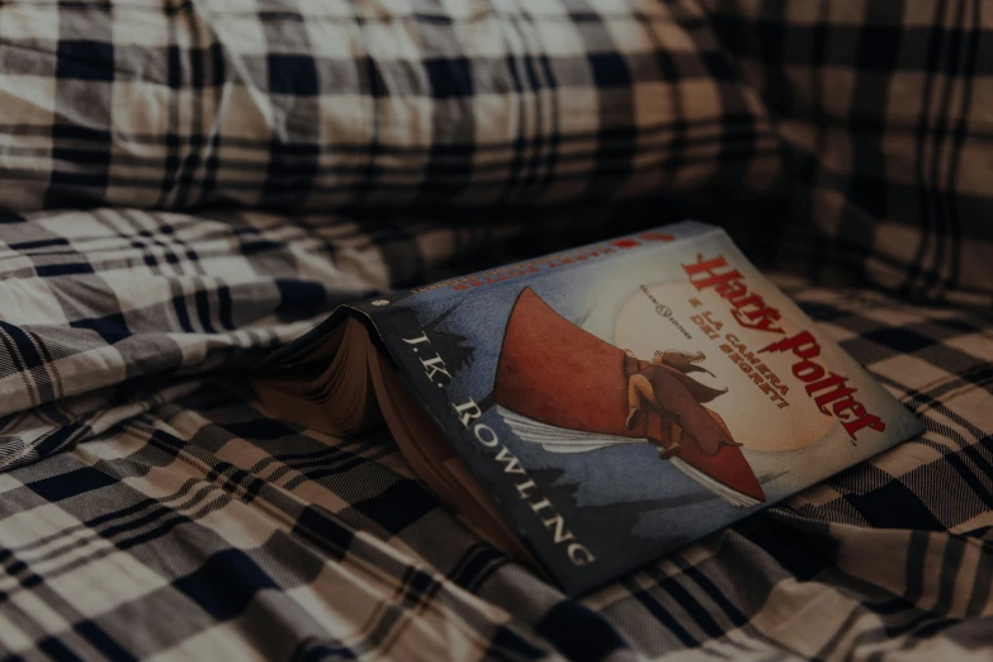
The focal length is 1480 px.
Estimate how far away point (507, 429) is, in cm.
52.9
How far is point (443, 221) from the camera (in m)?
0.70
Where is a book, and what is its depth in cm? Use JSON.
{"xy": [592, 395], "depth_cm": 54.9}
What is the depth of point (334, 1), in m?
0.64
